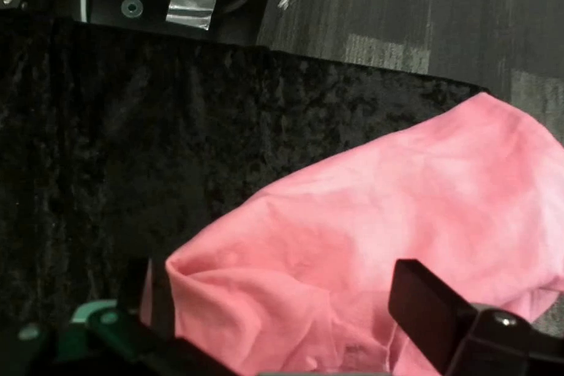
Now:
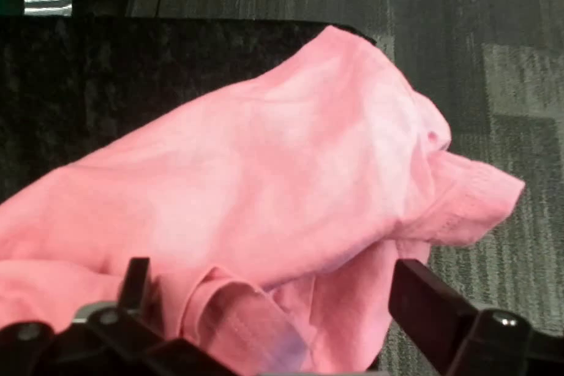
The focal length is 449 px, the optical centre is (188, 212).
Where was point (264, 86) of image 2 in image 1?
[428, 139]
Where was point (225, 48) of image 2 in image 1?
[383, 95]
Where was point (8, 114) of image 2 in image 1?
[195, 132]
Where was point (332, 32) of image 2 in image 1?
[487, 98]
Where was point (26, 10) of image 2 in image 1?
[168, 15]
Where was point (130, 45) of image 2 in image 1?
[301, 82]
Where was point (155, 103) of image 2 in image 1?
[322, 138]
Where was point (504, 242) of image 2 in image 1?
hidden
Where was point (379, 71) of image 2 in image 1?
[547, 148]
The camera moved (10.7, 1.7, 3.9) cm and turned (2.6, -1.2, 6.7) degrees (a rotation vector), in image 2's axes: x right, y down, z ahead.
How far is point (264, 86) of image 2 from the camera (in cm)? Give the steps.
In image 1: (428, 139)
Lens distortion: small
With the camera's turn undone = (428, 139) rotated by (-2.6, 1.2, -6.7) degrees = (429, 131)
Shift in x = 429 - 264 = 165 px
Pixels from centre = 429 - 188 = 241 px
Depth = (focal length * move right - pixels from centre * move ahead) / shift = (449 * 10.7 - 241 * 3.9) / 165 = (4804.3 - 939.9) / 165 = 3864.4 / 165 = 23.4 cm
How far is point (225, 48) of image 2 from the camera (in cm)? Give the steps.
In image 1: (383, 95)
Lens distortion: small
With the camera's turn undone = (383, 95) rotated by (-2.6, 1.2, -6.7) degrees = (378, 93)
Shift in x = 378 - 225 = 153 px
Pixels from centre = 378 - 188 = 190 px
Depth = (focal length * move right - pixels from centre * move ahead) / shift = (449 * 10.7 - 190 * 3.9) / 153 = (4804.3 - 741) / 153 = 4063.3 / 153 = 26.6 cm
